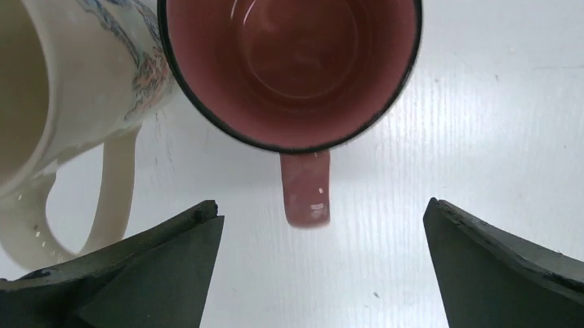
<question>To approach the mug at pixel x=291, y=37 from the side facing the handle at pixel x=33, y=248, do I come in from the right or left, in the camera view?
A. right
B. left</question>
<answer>B.</answer>
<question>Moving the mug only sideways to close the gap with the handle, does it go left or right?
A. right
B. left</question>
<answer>B.</answer>
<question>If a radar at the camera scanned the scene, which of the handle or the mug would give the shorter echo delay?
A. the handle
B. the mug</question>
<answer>A.</answer>
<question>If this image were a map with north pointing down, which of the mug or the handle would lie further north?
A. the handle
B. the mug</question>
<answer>A.</answer>
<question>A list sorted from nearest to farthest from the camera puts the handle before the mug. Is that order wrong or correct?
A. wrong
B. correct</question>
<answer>B.</answer>
